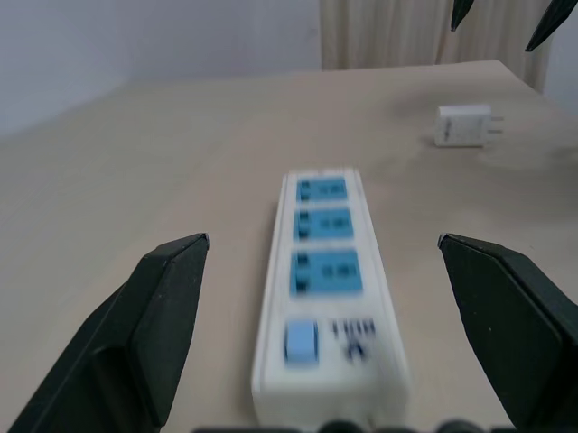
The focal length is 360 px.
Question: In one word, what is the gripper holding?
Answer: Nothing

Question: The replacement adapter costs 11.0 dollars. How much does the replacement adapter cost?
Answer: 11.0 dollars

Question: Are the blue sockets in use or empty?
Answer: The blue sockets are empty, with nothing plugged in.

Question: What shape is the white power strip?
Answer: It is a long rectangle.

Question: How far away does the charger at (465, 124) sit from the point where this was shot in centimetres? Round it.
Answer: 32

